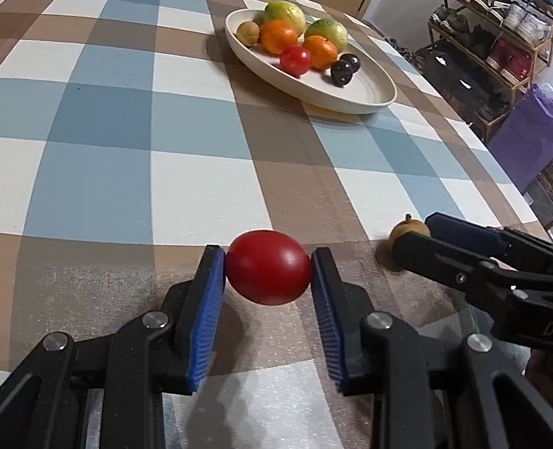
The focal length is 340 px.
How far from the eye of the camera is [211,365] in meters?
0.133

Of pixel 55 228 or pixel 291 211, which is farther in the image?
pixel 291 211

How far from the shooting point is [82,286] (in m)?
0.129

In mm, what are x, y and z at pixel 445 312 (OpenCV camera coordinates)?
(111, 62, 200)

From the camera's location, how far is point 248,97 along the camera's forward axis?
263 mm

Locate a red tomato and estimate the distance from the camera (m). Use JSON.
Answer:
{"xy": [269, 274], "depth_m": 0.119}

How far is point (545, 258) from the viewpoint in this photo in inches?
6.48

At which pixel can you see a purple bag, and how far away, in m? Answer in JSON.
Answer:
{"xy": [535, 132], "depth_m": 1.065}

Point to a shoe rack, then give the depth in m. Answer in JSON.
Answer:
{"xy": [497, 39], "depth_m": 1.197}

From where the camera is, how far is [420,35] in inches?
74.87

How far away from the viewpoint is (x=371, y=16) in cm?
230.4

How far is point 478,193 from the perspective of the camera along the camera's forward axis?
324mm

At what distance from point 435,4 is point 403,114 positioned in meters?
2.105

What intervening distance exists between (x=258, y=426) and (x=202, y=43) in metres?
0.325

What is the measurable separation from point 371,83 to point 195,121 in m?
0.247

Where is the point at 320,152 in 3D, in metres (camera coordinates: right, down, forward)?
(0.034, -0.055, 0.253)

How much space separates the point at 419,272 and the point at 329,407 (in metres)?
0.083

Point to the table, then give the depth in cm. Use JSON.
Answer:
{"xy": [85, 132], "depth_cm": 17.7}

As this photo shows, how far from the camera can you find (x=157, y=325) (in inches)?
3.25

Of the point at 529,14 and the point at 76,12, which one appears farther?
the point at 529,14
